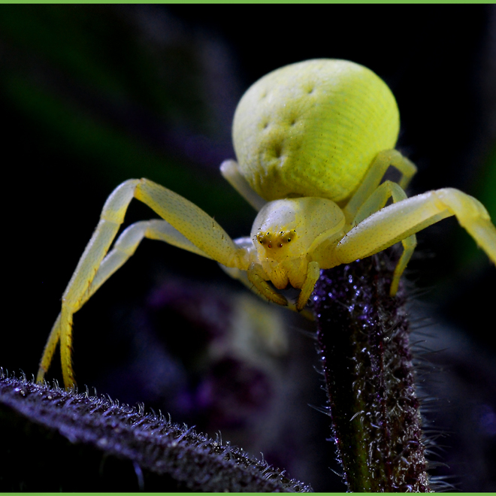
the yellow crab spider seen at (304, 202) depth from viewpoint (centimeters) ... 3.3
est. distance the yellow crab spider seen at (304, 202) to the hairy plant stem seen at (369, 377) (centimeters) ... 0.8
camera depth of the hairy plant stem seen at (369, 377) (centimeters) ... 2.8
